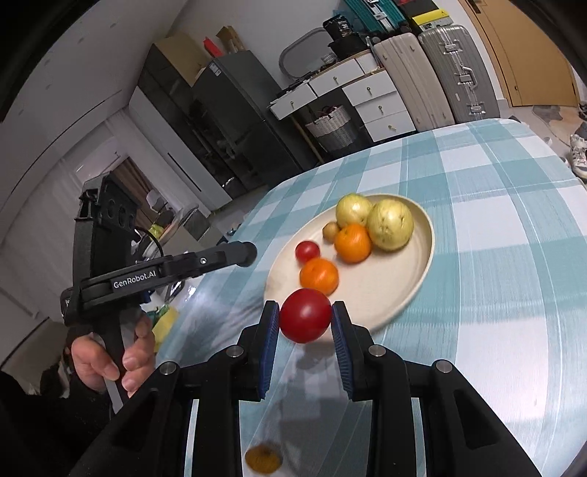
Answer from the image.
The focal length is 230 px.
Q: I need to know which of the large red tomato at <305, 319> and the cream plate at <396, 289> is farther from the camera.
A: the cream plate
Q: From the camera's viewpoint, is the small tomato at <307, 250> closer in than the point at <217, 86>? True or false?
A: true
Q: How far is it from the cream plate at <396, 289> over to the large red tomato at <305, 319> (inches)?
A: approximately 4.2 inches
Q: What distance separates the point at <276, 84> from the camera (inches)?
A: approximately 63.8 inches
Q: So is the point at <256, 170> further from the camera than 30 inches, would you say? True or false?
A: true
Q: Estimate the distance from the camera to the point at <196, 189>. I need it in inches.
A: approximately 113.1 inches
